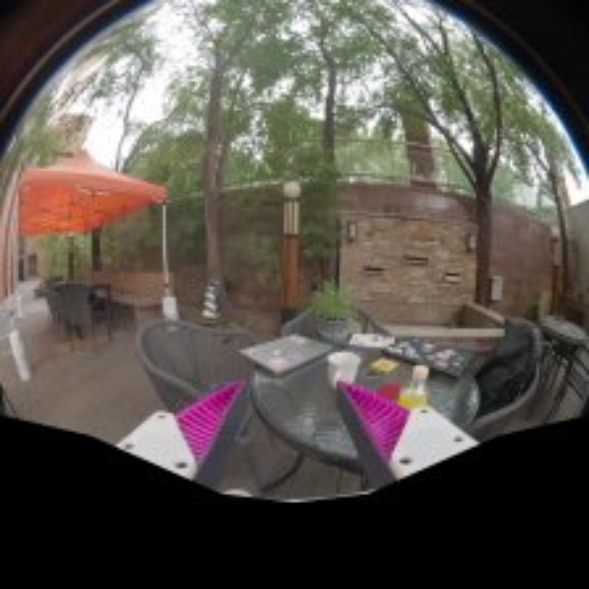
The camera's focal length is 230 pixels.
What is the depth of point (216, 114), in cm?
274.1
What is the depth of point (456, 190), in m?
2.817
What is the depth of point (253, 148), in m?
3.018
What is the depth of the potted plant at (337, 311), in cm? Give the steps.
True size: about 15.5 cm
Opposite edges: (317, 317), (352, 308)
Size in pixels = sqrt((352 - 317)^2 + (317 - 308)^2) = 36 px
Distance from the camera = focal length * true size / size in pixels = 230 * 15.5 / 36 = 99.0 cm
